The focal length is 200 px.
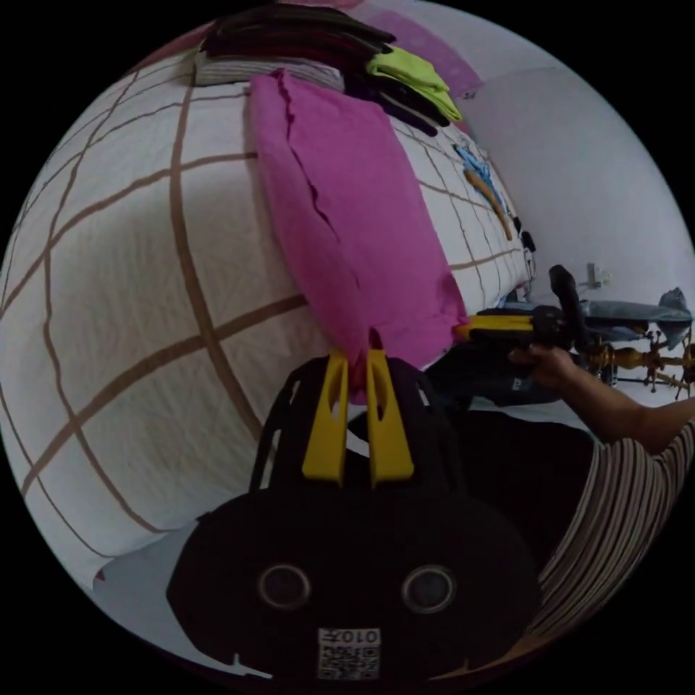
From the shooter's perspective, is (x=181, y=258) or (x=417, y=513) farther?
(x=181, y=258)

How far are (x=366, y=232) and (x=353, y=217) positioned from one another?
2.6 cm

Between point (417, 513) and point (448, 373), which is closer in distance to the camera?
point (417, 513)

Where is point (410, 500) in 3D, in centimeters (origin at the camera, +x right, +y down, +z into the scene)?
(1.7, 4.2, 4.8)

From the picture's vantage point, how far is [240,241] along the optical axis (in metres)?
0.169

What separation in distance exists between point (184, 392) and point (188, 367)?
2.3 cm

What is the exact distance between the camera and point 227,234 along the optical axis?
16.1cm

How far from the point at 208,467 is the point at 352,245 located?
28.6 centimetres

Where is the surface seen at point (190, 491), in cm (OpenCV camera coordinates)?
(-15.9, 13.6, 13.5)

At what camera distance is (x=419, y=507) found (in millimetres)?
46

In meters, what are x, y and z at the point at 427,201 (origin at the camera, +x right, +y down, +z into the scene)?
(0.171, -0.336, 0.351)

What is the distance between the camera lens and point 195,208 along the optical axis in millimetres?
138

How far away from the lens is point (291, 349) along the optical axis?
200 mm

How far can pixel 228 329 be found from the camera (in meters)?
0.167

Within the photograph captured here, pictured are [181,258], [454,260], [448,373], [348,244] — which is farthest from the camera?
[448,373]

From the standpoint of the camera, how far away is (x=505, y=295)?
671mm

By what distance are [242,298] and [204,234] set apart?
82 mm

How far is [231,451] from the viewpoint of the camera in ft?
0.539

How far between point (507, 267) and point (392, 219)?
750 mm

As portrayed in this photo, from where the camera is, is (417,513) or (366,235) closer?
(417,513)

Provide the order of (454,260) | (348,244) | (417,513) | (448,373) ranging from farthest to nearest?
(448,373), (454,260), (348,244), (417,513)

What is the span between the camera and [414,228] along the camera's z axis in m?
0.290

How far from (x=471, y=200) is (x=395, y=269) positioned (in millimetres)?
617
